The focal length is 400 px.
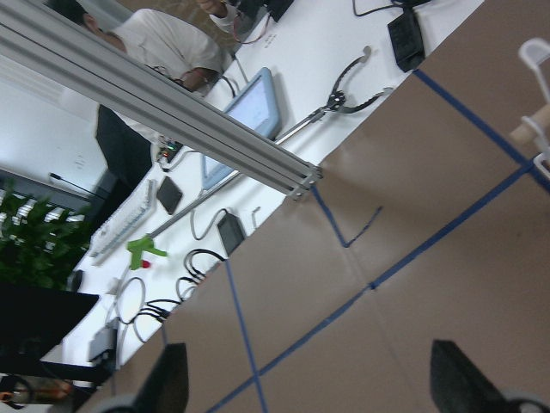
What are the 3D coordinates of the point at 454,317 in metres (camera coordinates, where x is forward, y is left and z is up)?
(0.459, -0.204, -0.128)

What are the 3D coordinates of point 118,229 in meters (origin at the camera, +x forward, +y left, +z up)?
(1.526, 0.606, -0.087)

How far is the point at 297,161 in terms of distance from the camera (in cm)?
61.7

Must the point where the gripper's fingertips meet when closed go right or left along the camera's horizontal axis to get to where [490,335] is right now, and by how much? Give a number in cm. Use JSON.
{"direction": "right", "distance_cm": 21.5}

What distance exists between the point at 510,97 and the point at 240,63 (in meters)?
0.949

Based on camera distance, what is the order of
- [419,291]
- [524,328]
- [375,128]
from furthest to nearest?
[375,128], [419,291], [524,328]

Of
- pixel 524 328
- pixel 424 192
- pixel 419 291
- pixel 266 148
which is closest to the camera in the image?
pixel 524 328

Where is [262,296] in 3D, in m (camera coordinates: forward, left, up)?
(0.740, 0.026, -0.166)

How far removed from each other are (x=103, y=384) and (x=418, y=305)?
41.34 inches

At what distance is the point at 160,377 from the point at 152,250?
111.4cm

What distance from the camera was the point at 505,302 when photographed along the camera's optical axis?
16.58 inches

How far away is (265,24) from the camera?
3.969ft

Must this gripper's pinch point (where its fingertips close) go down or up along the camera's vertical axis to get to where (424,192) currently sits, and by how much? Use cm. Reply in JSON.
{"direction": "up", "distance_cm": 7.7}

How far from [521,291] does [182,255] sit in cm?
87.7

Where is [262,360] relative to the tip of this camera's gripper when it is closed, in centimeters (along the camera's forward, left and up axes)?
(53.0, 3.6, -20.9)

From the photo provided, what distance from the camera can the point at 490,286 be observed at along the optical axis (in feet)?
1.436

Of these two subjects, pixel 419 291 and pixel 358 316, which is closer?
pixel 419 291

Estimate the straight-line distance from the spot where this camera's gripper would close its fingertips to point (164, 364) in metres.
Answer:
0.058

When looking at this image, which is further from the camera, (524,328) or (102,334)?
(102,334)

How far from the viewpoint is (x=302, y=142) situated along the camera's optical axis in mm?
907

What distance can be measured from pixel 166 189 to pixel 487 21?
1059 millimetres

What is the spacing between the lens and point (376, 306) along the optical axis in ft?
1.780

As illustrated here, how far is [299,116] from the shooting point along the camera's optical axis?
0.940 m

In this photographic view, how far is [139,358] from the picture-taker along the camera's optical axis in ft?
3.504

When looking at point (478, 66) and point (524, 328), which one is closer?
point (524, 328)

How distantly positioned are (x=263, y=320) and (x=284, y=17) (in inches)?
33.72

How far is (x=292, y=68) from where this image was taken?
102.9cm
